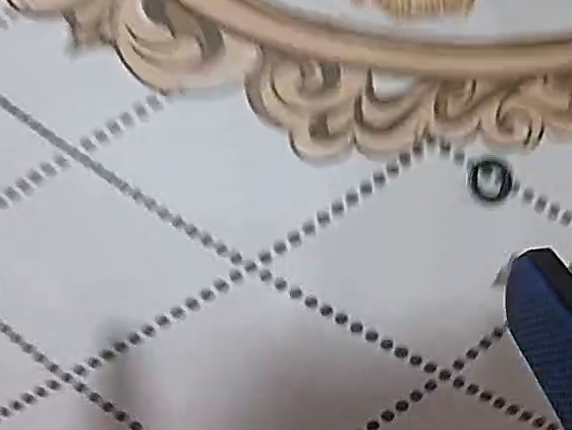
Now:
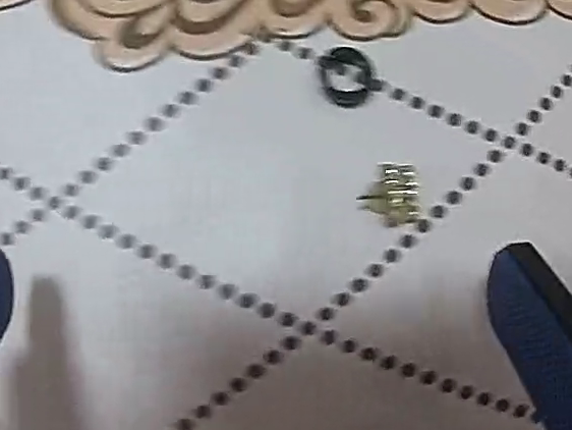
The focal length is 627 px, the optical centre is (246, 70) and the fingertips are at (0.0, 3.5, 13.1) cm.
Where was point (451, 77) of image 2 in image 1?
[568, 183]
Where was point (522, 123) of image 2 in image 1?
out of view
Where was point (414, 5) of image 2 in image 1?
[547, 119]
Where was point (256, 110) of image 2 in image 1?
[421, 203]
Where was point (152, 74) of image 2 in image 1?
[336, 166]
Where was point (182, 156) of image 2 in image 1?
[360, 236]
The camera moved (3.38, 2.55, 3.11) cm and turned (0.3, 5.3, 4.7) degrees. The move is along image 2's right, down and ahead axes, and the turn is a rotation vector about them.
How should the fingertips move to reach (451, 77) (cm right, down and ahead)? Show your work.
In image 1: (568, 183)
Lens distortion: too large to triangulate
Depth by eye ≈ 14.4 cm
Right of the camera ≈ 4.9 cm
Down from the camera ≈ 0.2 cm
From the fingertips = (right, down, depth) - fingertips = (4.9, 0.2, 14.4) - (0.0, 3.5, 13.1) = (4.9, -3.3, 1.3) cm
Is that point where the fingertips would close? no
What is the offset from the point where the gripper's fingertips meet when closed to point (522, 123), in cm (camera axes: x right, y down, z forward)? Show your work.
In image 1: out of view, so can't triangulate
Depth by eye ≈ 13.9 cm
Right of the camera ≈ 6.6 cm
Down from the camera ≈ 1.3 cm
From the fingertips = (right, down, depth) - fingertips = (6.6, 1.3, 13.9) - (0.0, 3.5, 13.1) = (6.6, -2.2, 0.8) cm
Is that point where the fingertips would close? no
